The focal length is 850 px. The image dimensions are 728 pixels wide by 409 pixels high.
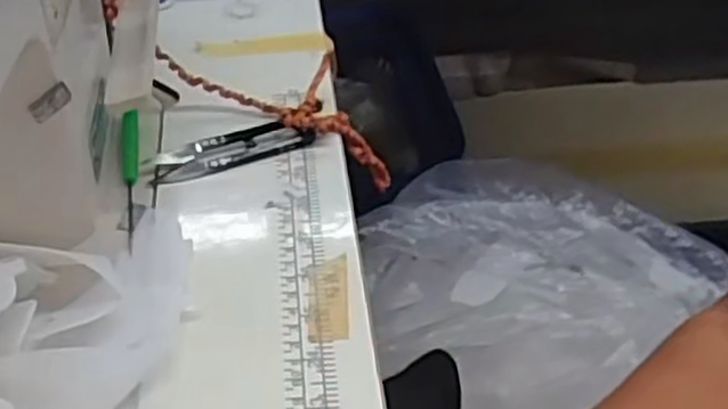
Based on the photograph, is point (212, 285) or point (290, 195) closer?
point (212, 285)

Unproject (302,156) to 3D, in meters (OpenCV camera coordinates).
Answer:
(-0.035, -0.028, 0.485)

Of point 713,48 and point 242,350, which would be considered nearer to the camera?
point 242,350

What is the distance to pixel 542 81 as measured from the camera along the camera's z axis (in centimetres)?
138.3

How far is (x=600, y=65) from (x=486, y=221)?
2.465ft

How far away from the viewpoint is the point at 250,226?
445 mm

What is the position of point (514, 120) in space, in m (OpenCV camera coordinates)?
(0.214, -0.125, 1.283)

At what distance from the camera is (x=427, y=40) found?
1.31 metres

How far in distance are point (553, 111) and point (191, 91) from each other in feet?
2.86

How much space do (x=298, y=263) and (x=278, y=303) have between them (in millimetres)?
27

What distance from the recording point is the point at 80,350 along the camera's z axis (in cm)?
36.1

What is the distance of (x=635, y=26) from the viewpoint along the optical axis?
138.3 cm

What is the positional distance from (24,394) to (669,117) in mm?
1114

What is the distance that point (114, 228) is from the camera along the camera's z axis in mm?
437

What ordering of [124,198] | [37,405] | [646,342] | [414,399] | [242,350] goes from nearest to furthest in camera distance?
1. [37,405]
2. [242,350]
3. [124,198]
4. [414,399]
5. [646,342]

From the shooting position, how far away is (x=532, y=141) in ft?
4.21

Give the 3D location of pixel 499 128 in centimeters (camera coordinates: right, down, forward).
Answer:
(19.3, -11.3, 127.9)

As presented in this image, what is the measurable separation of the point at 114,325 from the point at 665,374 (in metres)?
0.24

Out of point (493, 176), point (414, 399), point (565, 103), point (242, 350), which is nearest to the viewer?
point (242, 350)

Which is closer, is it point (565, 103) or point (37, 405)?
point (37, 405)

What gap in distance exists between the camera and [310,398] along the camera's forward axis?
0.37 m

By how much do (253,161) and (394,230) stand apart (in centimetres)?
25.0

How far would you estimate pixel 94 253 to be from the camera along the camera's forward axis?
16.47 inches
